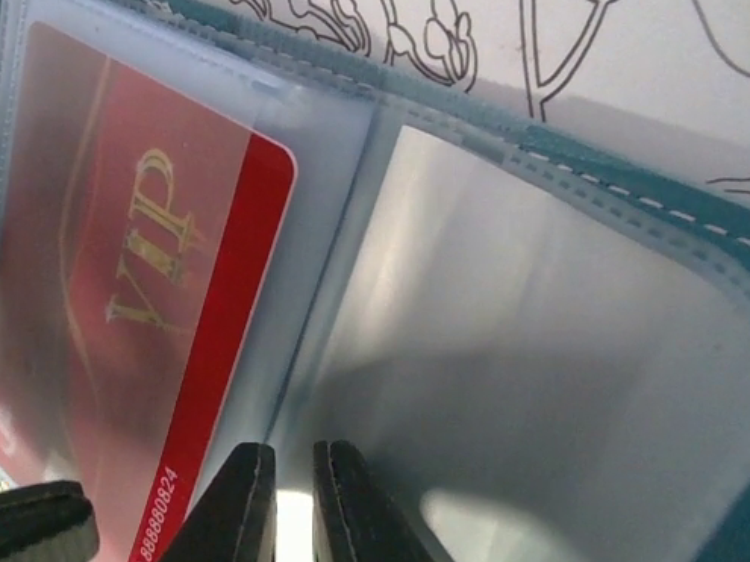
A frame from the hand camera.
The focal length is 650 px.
Q: If the wrist turned the camera away from the red VIP credit card located at (161, 223), would it be turning right or left? Return JSON.
A: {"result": "right"}
Q: Going by the picture, should the card holder located at (611, 364) be shifted right or left to make it less off-centre? Return JSON.
A: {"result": "left"}
